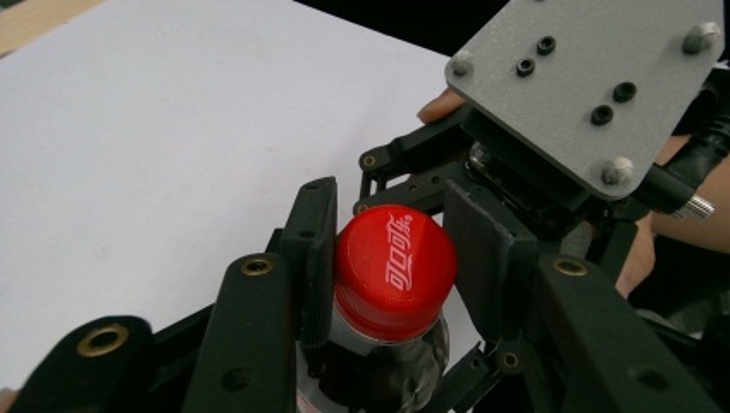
Which has the lower depth value, the spot at <598, 36> or the spot at <271, 80>? Reply in plain English.

The spot at <598, 36> is closer to the camera.

Which has the lower depth value, the spot at <575, 276> or the spot at <575, 28>? Reply in plain English.

The spot at <575, 276> is closer to the camera.

Which has the lower depth value, the spot at <686, 42> or the spot at <551, 284>? Reply in plain English.

The spot at <551, 284> is closer to the camera.

